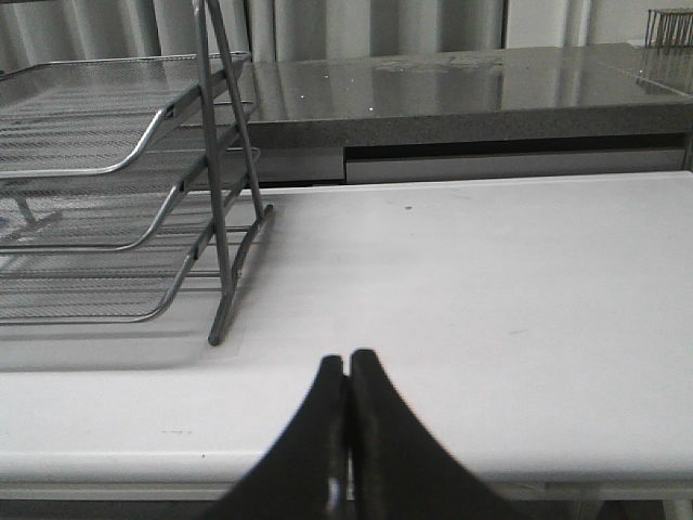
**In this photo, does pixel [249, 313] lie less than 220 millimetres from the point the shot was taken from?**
no

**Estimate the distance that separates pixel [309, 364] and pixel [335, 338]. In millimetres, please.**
38 millimetres

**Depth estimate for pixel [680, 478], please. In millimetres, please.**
321 millimetres

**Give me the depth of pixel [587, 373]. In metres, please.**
0.392 metres

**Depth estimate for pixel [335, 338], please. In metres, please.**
0.446 metres

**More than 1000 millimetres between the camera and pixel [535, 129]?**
no

